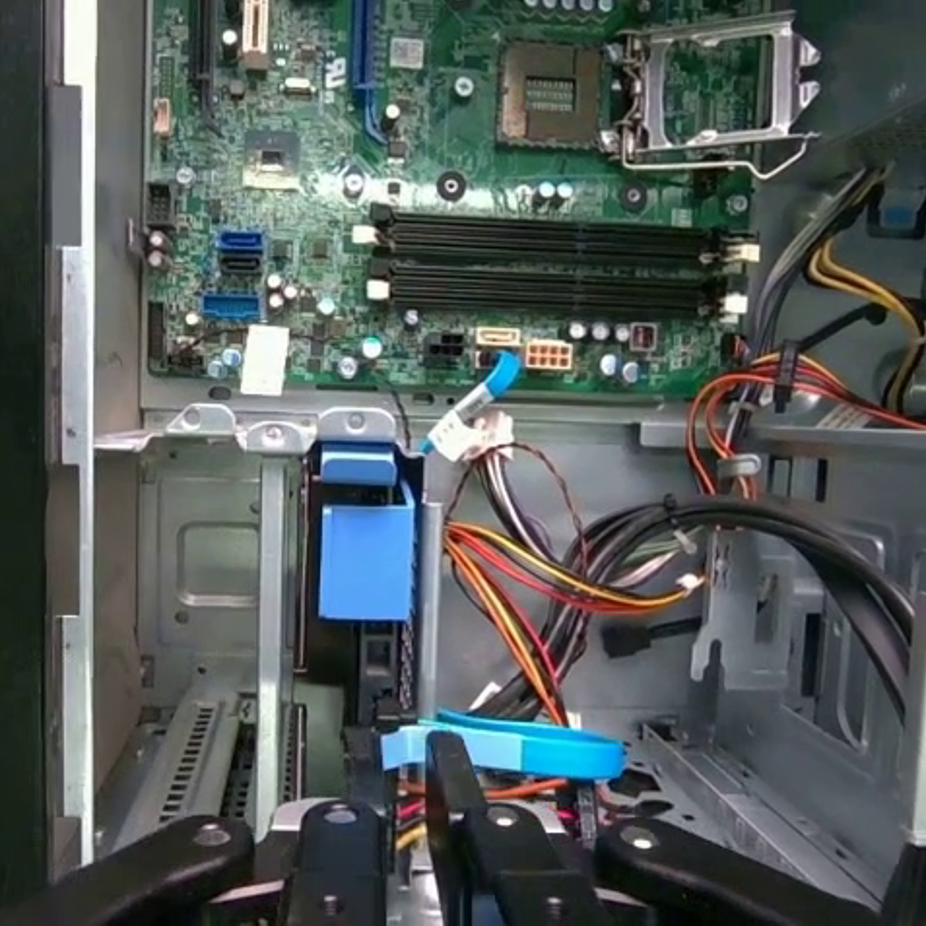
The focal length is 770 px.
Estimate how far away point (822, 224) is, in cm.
30.0
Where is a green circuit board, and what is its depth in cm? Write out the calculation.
Position in the image: (288, 111)
Edges: (151, 190), (751, 196)
Size in pixels = √((751 - 151)² + (196 - 190)²) = 600 px
Actual size ≈ 24.3 cm
Distance = focal length · actual size / size in pixels = 770 · 24.3 / 600 = 31.2 cm
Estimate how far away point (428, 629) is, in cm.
18.5
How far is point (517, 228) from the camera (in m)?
0.305
